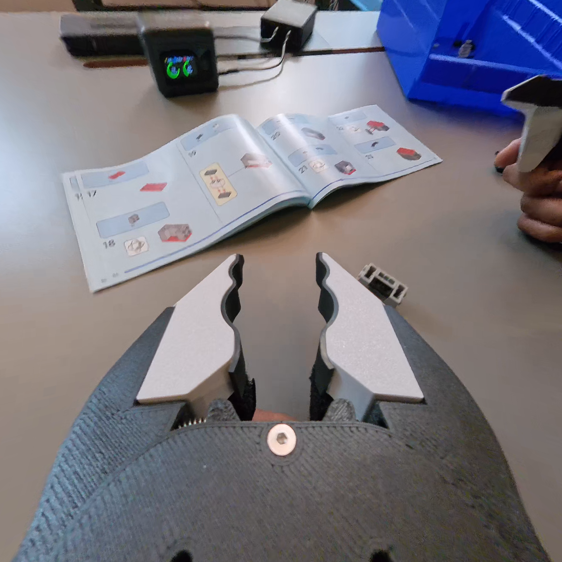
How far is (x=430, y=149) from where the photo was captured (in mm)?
290

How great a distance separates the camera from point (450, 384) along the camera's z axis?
0.065 meters

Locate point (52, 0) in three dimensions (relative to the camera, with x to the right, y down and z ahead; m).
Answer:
(-1.471, -1.808, 1.520)

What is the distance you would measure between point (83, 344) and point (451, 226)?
322mm

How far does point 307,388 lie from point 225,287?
9.4cm

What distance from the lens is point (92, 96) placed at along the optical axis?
273 millimetres

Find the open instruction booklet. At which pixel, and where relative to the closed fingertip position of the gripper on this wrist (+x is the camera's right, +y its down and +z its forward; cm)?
(243, 182), offset (-3.3, -6.9, 5.2)

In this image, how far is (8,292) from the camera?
16.3 cm

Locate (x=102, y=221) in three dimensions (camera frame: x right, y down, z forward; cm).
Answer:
(-14.8, -4.9, 19.5)

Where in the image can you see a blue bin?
(462, 51)

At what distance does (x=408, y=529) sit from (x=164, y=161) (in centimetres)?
27.9

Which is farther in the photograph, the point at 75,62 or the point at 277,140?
the point at 75,62

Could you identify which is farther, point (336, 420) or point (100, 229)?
point (100, 229)

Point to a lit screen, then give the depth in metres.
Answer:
(181,62), 0.265 metres

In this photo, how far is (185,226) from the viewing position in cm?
19.9

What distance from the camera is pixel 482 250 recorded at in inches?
8.77

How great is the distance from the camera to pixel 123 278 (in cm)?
17.5

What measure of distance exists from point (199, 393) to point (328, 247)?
16.9cm

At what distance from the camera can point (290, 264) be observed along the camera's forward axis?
196mm

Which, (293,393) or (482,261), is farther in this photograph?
(482,261)

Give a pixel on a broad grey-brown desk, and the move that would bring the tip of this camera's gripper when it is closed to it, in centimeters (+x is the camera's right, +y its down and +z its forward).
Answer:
[91, 121], offset (-20.3, -15.4, 10.0)
